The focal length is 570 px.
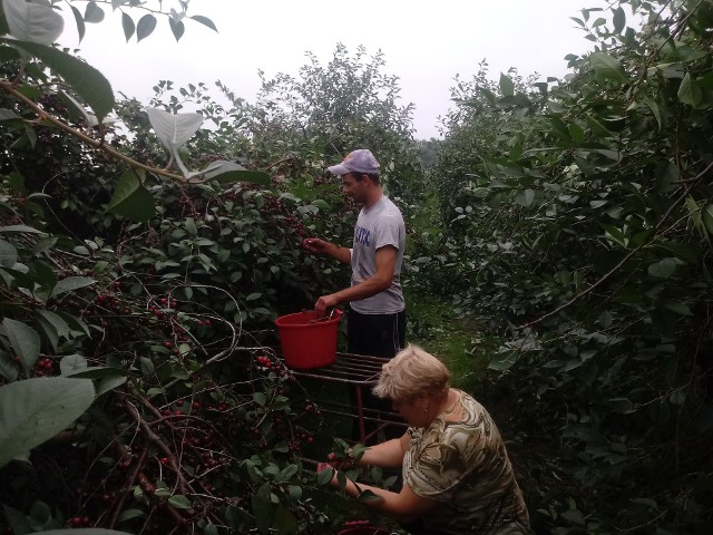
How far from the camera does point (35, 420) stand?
16.6 inches

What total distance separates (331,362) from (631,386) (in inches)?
52.4

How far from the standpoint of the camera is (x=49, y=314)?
1.05 m

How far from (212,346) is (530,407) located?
2.07m

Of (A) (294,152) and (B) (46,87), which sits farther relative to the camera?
(A) (294,152)

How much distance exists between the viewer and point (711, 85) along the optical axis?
1.15 meters

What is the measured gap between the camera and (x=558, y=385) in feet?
8.18

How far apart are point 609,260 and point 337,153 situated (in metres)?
4.22

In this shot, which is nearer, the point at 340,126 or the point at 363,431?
the point at 363,431

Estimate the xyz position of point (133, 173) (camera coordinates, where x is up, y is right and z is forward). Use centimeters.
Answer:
(12, -29, 73)

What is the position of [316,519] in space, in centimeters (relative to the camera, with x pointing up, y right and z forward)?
(-70, -11, 157)

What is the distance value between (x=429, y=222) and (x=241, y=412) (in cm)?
538

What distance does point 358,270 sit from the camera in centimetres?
325

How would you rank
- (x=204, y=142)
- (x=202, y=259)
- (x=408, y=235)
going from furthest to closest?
(x=408, y=235), (x=204, y=142), (x=202, y=259)

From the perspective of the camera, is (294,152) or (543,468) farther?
(294,152)

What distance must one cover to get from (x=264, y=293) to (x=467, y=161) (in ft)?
18.2

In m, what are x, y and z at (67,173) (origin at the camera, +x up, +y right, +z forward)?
(0.48, -1.48, 2.89)

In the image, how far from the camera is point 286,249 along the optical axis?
3.12 meters

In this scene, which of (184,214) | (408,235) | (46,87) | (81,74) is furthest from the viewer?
(408,235)

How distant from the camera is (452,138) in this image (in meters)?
8.76

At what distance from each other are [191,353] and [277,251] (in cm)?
111

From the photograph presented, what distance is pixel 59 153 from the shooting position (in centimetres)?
289

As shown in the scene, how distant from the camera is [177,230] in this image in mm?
2580
